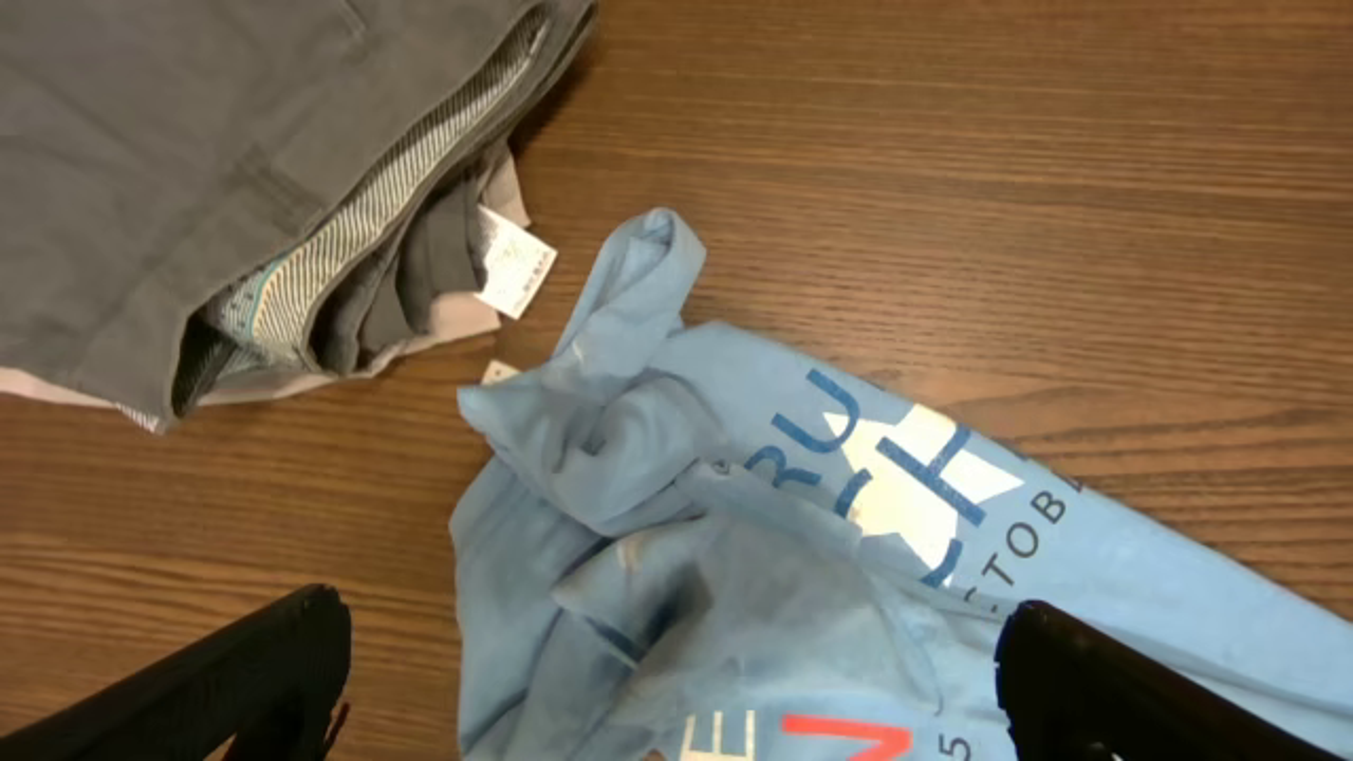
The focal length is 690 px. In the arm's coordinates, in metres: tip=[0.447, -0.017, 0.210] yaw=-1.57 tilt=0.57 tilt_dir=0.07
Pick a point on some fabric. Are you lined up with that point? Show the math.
Fabric: at (757, 546)
Going straight down, the gripper lands at: (695, 513)
Error right in the picture ≈ 0.026 m
Error up in the picture ≈ -0.013 m
Picture right, in the arm's axes = (cos(yaw), sin(yaw)) = (cos(-1.57), sin(-1.57)) = (0.001, -1.000)
Picture up, in the arm's axes = (-sin(yaw), cos(yaw)) = (1.000, 0.001)
Move = error right × picture right + error up × picture up = 0.026 × (0.001, -1.000) + (-0.013) × (1.000, 0.001) = (-0.013, -0.026) m
New position = tip + move = (0.447, -0.017) + (-0.013, -0.026) = (0.434, -0.043) m
Length of the move = √((-0.013)² + (-0.026)²) = 0.029 m
Lined up (within 0.02 m)? 0.029 ≥ 0.02, so no
